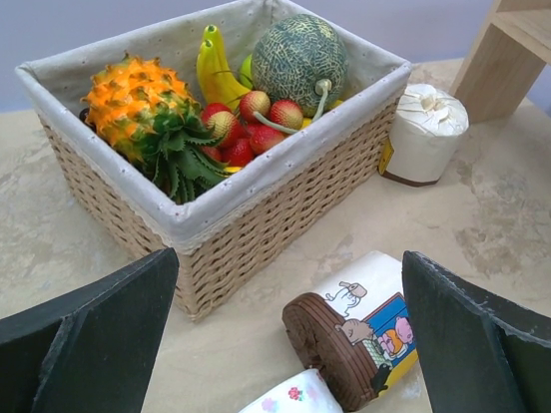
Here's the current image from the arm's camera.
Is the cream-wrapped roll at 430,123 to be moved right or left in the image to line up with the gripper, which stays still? left
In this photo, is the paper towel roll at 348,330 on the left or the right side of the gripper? right
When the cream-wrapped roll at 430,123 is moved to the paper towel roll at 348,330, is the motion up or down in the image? down
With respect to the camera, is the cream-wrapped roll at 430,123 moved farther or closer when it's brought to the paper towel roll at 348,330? closer
